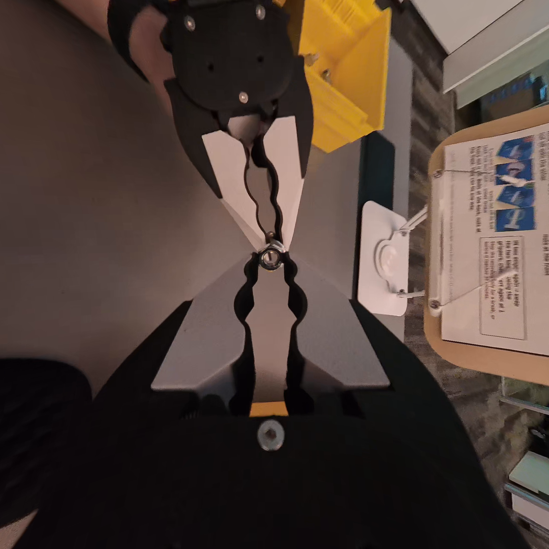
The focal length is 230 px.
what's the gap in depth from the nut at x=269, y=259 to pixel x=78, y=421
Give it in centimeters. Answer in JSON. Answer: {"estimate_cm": 5.3}
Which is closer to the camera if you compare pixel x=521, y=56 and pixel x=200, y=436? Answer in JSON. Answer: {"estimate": "pixel x=200, y=436"}
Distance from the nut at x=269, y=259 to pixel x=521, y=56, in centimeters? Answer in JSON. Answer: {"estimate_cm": 375.5}
